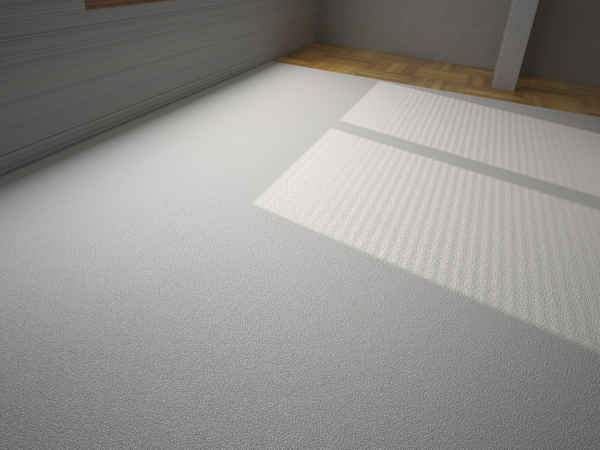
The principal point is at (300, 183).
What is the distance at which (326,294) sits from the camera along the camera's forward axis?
5.78ft

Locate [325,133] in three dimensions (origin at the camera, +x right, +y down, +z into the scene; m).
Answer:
(0.16, -0.31, 3.24)

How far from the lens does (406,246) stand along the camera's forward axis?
2.09 metres

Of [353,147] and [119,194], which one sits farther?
[353,147]

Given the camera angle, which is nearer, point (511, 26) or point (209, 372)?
point (209, 372)

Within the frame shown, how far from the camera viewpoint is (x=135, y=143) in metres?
2.81

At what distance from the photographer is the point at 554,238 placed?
89.5 inches

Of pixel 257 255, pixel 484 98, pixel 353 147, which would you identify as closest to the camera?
pixel 257 255

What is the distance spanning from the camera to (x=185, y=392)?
133 centimetres

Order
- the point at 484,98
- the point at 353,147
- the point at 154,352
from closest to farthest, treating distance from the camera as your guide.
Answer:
1. the point at 154,352
2. the point at 353,147
3. the point at 484,98

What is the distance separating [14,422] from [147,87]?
232cm

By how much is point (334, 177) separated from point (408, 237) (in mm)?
608

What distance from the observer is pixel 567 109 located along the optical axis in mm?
4346

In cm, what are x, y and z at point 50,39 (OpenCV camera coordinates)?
(-116, -67, 241)

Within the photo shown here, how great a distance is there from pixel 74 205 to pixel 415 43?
461cm

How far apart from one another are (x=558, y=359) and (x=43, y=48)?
7.94ft

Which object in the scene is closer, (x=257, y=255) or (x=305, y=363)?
(x=305, y=363)

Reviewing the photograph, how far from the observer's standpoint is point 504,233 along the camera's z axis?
2.27 m

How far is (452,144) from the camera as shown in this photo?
3.28 metres

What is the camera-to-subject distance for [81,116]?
8.91 feet

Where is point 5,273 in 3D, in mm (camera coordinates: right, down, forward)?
(-970, 296, 1706)

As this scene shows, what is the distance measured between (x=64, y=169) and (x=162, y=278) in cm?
103

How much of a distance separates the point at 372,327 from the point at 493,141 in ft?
7.18
